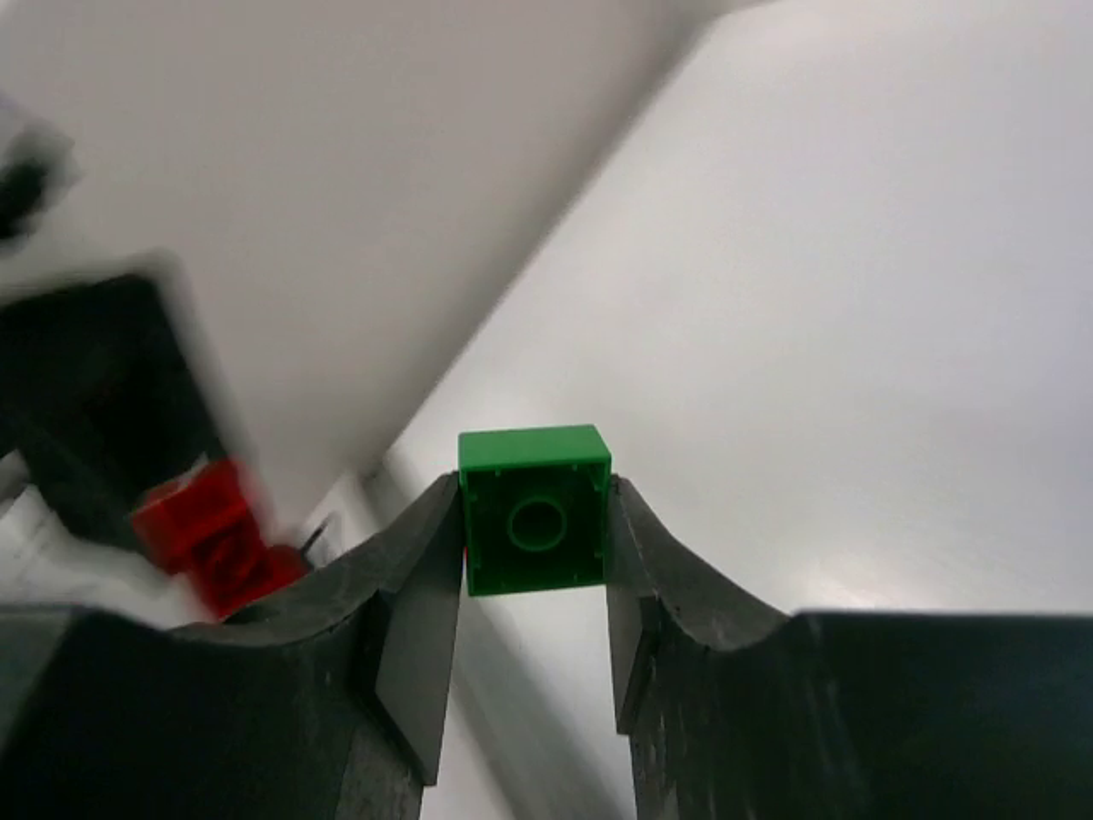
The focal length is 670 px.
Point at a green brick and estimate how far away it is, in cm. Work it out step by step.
Pixel: (533, 486)
Endpoints: (532, 430), (543, 588)
Size in pixels = √((543 − 532)² + (588 − 430)²) = 158 px
Real size ≈ 3.5 cm
Distance from the camera = focal length × real size / size in pixels = 670 × 3.5 / 158 = 14.8 cm
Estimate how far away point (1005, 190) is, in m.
0.408
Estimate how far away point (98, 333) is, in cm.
27.3
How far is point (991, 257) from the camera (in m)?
0.391
